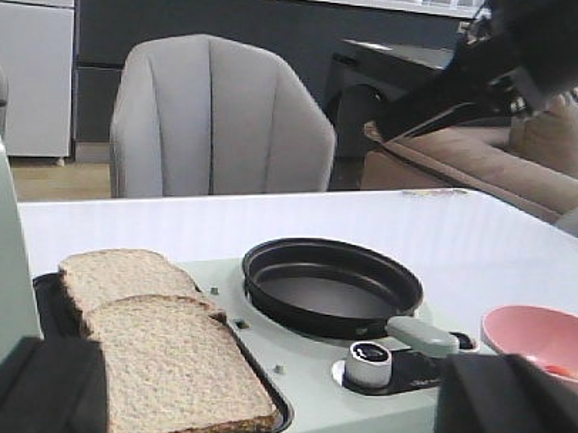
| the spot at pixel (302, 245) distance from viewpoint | 697 millimetres. |
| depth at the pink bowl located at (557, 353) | 671 millimetres. |
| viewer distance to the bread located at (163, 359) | 466 millimetres. |
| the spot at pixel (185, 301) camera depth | 523 millimetres. |
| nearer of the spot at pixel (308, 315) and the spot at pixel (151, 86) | The spot at pixel (308, 315). |
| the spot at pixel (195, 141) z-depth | 1492 millimetres. |
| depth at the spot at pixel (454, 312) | 777 millimetres. |
